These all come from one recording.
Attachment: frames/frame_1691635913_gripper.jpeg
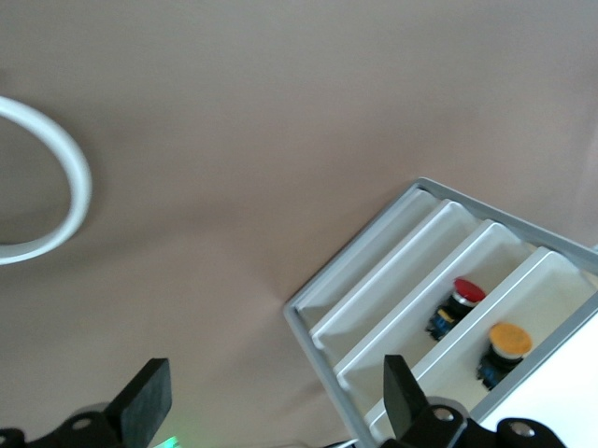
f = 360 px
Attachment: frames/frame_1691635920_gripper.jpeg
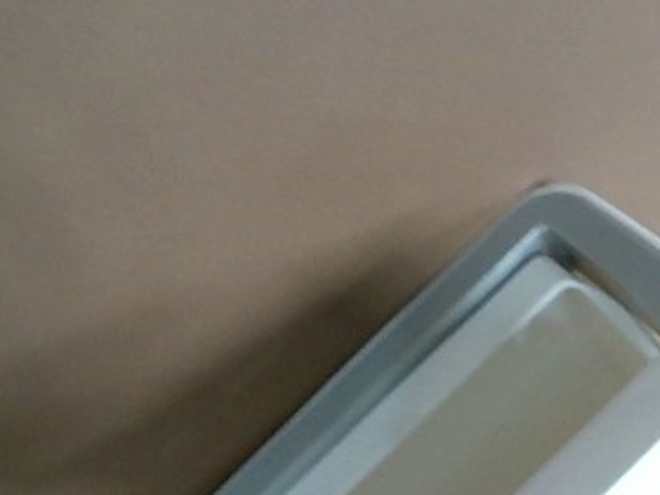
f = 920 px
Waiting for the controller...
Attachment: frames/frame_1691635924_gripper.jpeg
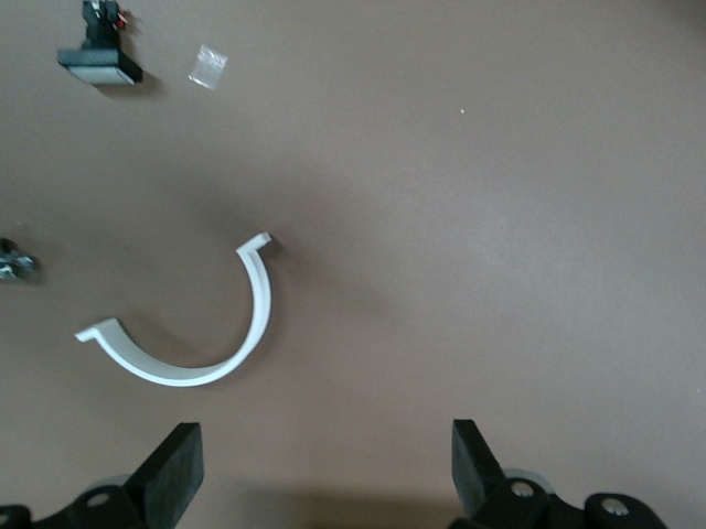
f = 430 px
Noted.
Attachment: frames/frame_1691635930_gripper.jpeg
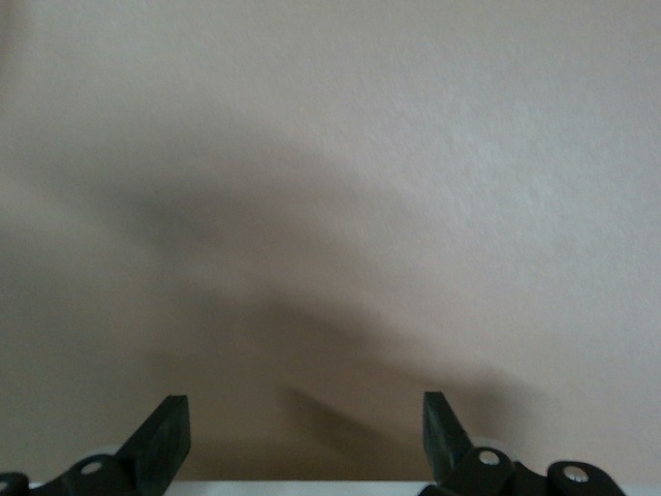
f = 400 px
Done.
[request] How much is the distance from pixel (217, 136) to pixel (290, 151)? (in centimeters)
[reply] 3.3 cm
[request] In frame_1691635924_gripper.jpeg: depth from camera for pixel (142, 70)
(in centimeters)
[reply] 35.9 cm
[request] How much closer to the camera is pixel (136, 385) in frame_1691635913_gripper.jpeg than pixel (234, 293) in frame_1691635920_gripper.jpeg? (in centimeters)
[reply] 7.1 cm
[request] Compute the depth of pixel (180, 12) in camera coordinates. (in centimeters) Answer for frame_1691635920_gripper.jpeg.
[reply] 15.9 cm
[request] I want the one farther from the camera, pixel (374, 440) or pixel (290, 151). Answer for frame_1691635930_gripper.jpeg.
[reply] pixel (374, 440)
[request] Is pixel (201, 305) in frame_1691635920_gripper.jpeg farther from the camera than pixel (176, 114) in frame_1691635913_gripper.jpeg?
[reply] nope
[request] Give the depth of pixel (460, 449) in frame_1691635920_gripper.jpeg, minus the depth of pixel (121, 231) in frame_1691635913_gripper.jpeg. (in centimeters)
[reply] -20.1 cm
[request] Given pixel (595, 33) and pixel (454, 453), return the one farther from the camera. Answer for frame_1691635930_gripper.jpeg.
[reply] pixel (595, 33)
